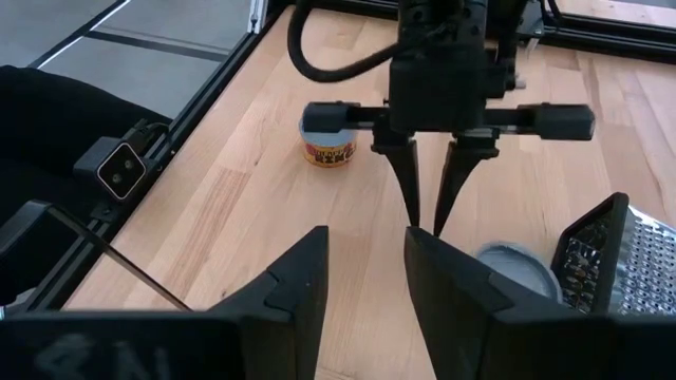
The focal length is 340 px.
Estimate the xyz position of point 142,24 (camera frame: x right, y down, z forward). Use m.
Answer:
(-1.126, -0.944, 1.961)

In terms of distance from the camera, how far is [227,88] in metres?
0.459

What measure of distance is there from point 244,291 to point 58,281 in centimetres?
32.3

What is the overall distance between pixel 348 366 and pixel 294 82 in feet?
1.157

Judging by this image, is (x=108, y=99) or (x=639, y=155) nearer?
(x=639, y=155)

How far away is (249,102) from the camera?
0.440 meters

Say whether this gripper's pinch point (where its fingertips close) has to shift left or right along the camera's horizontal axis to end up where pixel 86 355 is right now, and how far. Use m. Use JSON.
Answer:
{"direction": "left", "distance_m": 0.036}

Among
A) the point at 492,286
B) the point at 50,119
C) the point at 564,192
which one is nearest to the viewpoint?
the point at 492,286

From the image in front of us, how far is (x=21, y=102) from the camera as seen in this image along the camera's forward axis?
1.844ft

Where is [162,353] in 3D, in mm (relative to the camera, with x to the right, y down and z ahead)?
(-18, 17, 34)

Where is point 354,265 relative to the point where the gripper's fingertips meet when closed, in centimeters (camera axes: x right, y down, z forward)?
(0.5, 5.1, 19.9)

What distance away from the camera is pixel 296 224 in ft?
1.092

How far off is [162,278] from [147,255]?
1.16 inches

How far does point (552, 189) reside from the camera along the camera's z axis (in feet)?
1.196

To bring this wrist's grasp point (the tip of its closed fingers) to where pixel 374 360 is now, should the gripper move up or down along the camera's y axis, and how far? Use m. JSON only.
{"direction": "down", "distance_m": 0.114}

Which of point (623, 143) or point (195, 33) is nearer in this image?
point (623, 143)

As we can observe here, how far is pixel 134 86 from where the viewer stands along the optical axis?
162.9 centimetres

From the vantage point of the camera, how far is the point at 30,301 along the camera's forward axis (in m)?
0.281

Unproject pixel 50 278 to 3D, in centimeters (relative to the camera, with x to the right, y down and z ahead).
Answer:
(-24.8, 7.8, 29.3)

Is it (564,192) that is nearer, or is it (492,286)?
(492,286)

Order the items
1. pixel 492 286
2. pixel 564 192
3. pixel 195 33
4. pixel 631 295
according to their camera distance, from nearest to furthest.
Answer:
pixel 492 286
pixel 631 295
pixel 564 192
pixel 195 33

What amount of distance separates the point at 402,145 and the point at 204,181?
227 millimetres

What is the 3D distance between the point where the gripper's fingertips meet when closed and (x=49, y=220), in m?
0.127

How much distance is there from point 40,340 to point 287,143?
0.371 m

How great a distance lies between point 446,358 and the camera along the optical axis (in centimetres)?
7.7

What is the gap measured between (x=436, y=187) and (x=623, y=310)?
7.27 inches

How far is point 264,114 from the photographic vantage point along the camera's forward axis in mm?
426
